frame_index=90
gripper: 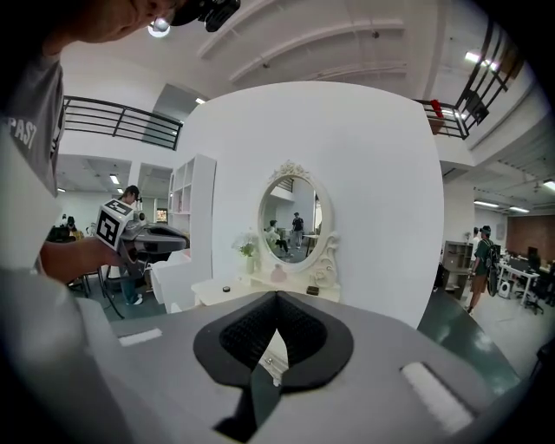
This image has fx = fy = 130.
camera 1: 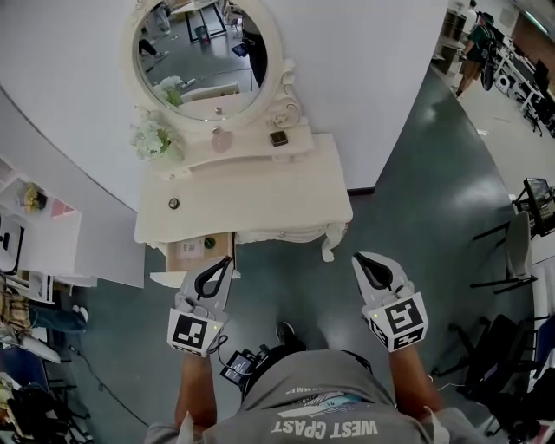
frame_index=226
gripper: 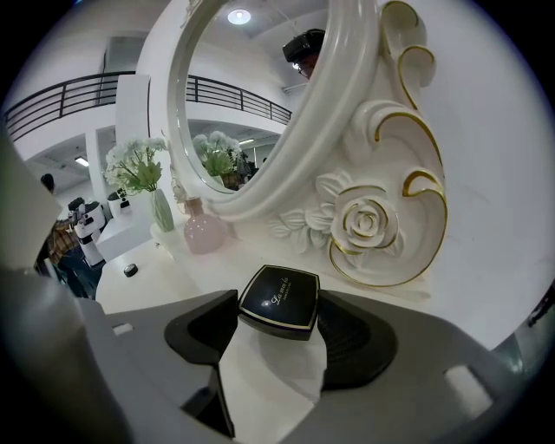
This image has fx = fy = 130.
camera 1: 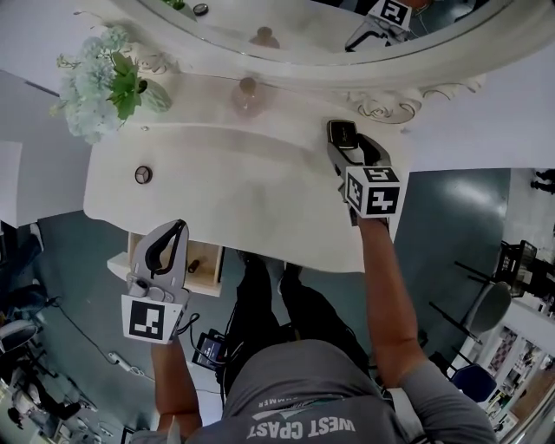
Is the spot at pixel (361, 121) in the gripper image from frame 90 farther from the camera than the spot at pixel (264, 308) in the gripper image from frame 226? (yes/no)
Yes.
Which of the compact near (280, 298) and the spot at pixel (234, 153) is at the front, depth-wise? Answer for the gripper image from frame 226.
compact near (280, 298)
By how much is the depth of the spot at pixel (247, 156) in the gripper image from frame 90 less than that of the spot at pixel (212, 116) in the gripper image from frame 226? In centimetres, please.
165.7
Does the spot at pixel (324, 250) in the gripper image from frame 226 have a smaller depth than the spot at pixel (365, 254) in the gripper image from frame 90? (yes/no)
Yes.
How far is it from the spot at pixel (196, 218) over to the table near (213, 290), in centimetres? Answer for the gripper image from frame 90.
83.4
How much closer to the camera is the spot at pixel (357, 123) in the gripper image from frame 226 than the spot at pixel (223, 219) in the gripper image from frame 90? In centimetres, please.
121.5
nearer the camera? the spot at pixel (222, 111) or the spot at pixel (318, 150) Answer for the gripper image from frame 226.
spot at pixel (318, 150)
